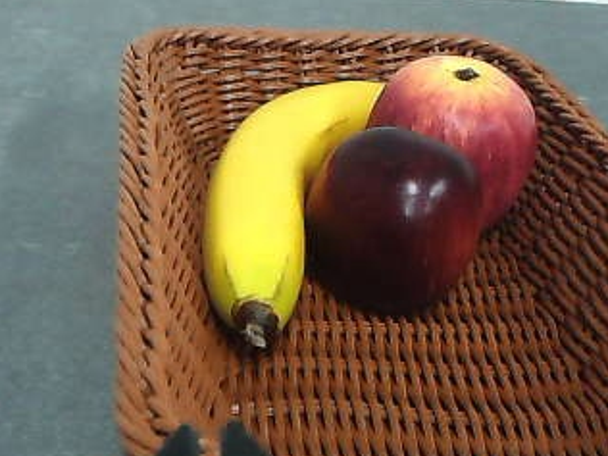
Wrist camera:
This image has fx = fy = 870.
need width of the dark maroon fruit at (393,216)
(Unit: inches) Somewhere near 2.3 inches.
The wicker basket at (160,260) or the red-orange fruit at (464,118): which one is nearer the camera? The wicker basket is closest.
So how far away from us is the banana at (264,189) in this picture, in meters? The camera is 0.319 meters from the banana at (264,189).
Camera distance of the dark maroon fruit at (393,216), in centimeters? Maybe 30.1 centimeters.
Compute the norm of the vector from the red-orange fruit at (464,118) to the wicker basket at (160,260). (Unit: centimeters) I get 15.0 centimeters.
